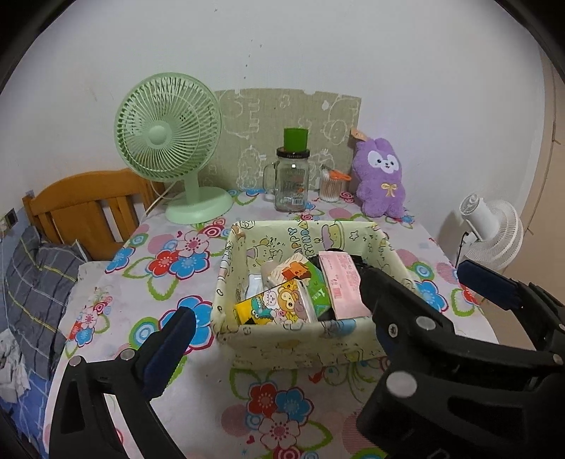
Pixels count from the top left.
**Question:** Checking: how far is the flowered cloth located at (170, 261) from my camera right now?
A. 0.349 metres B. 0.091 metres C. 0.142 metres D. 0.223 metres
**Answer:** A. 0.349 metres

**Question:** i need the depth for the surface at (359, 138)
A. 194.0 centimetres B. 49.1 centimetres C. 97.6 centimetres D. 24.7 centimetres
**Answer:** B. 49.1 centimetres

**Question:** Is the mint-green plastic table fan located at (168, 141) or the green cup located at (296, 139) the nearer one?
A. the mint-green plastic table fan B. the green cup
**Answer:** A. the mint-green plastic table fan

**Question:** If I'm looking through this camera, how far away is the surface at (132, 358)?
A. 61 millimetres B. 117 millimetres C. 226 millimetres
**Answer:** A. 61 millimetres

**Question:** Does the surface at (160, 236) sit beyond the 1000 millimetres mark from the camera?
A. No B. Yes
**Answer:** A. No

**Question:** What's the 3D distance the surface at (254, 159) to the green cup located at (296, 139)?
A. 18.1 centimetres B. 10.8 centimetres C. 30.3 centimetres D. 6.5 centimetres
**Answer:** A. 18.1 centimetres

